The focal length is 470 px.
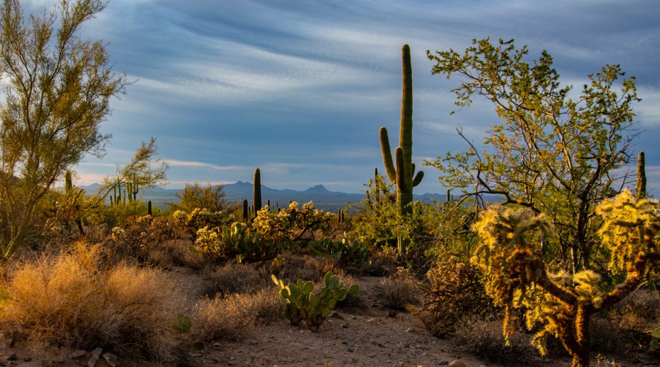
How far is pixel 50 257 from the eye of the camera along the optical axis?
22.3 ft

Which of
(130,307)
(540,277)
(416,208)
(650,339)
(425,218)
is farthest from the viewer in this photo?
(425,218)

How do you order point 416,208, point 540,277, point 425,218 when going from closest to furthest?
point 540,277
point 416,208
point 425,218

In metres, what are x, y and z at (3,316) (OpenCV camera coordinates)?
(-3.20, 1.31, 4.71)

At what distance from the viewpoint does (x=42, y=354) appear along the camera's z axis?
4.36m

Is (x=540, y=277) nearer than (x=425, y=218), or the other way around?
(x=540, y=277)

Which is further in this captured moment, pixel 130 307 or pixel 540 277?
pixel 130 307

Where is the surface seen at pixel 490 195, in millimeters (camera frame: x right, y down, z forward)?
(2530, 194, 7462)

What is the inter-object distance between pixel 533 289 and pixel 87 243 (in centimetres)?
993

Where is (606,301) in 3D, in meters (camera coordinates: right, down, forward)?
(2.54, 1.09, 4.33)

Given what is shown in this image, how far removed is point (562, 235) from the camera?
707cm

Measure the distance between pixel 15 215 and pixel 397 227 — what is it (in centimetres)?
955

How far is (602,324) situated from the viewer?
22.0ft

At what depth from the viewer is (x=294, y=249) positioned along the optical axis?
12806 mm

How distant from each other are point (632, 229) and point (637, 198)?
1144mm

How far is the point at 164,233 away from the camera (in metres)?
15.0

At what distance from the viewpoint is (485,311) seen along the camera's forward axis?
21.6 ft

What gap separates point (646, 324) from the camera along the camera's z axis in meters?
7.31

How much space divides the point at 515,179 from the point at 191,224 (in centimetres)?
1057

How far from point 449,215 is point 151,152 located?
399 inches

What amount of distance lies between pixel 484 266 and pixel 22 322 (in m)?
4.43

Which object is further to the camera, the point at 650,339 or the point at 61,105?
the point at 61,105

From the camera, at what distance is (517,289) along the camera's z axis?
438cm
